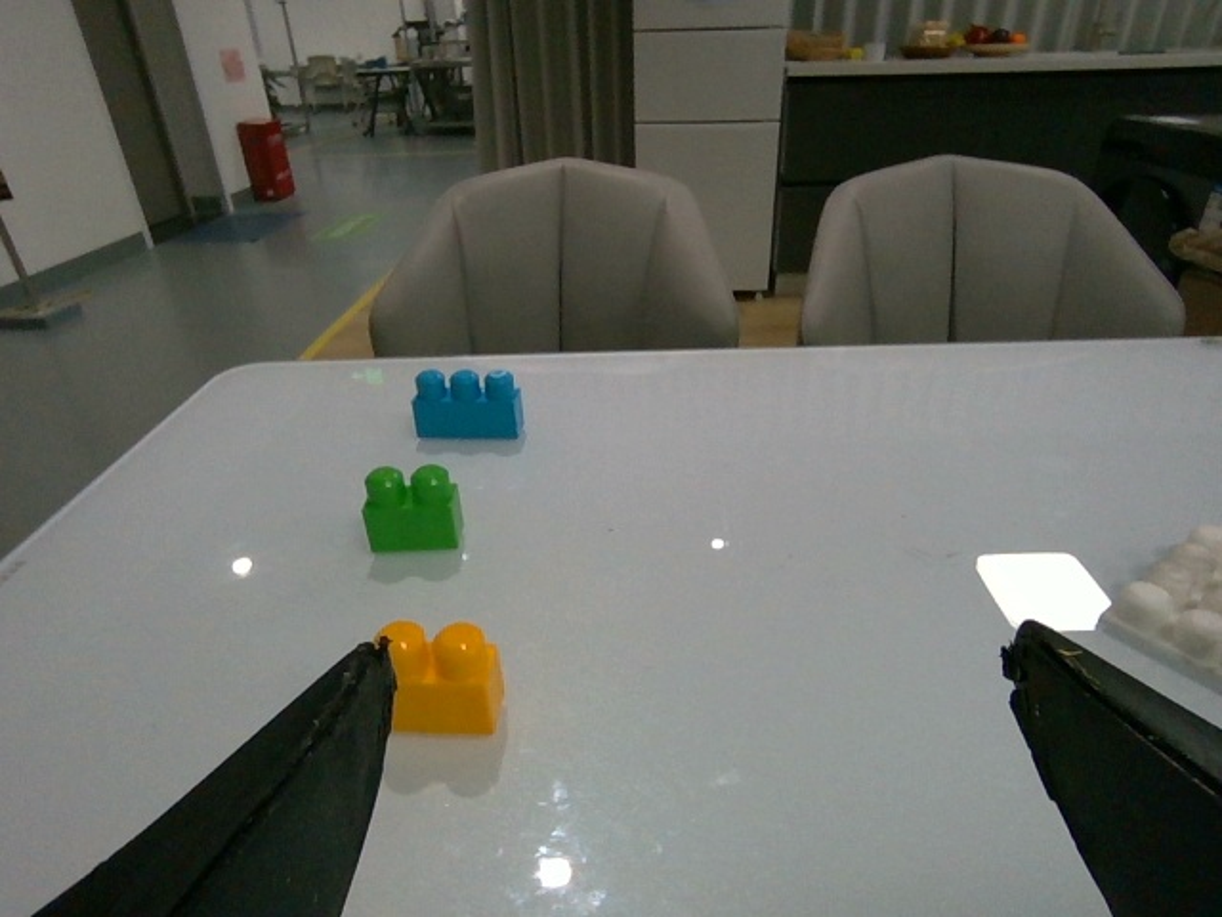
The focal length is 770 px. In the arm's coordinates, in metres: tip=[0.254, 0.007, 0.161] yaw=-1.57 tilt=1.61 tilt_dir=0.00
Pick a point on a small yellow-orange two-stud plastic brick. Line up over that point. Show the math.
Small yellow-orange two-stud plastic brick: pixel (451, 686)
Going straight down, the gripper lands: below the image
Gap right in the image ≈ -0.085 m
Gap up in the image ≈ 0.217 m
Image right, in the arm's axes = (cos(yaw), sin(yaw)) = (cos(-1.57), sin(-1.57)) = (0.001, -1.000)
Image up, in the arm's axes = (-sin(yaw), cos(yaw)) = (1.000, 0.001)
Move = gap right × image right + gap up × image up = -0.085 × (0.001, -1.000) + 0.217 × (1.000, 0.001) = (0.217, 0.085) m
Target = tip + move = (0.254, 0.007) + (0.217, 0.085) = (0.471, 0.092) m
Length of the move = √(0.217² + 0.085²) = 0.233 m
Lined up before moving (within 0.02 m)? 0.233 ≥ 0.02, so no
